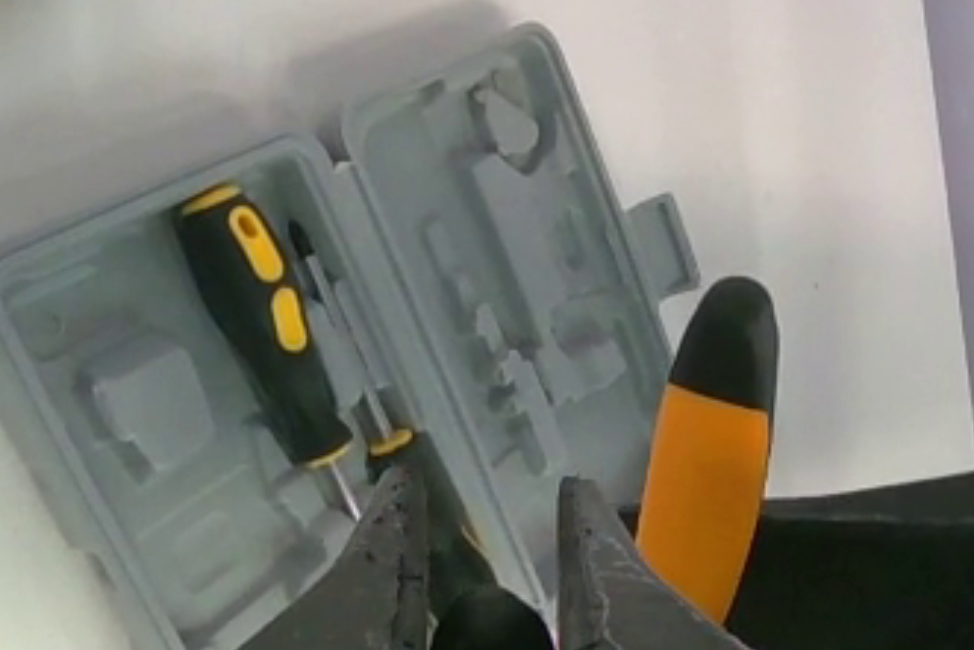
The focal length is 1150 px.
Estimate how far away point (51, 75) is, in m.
0.308
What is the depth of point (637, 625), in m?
0.094
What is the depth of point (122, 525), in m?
0.302
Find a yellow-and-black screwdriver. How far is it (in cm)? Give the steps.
Pixel: (230, 245)
Edges: (246, 372), (312, 339)
Size in pixels = sqrt((312 - 246)**2 + (372 - 339)**2) = 74 px
Real size ~ 2.1 cm
Depth = focal length * real size / size in pixels = 1150 * 2.1 / 74 = 32.6 cm
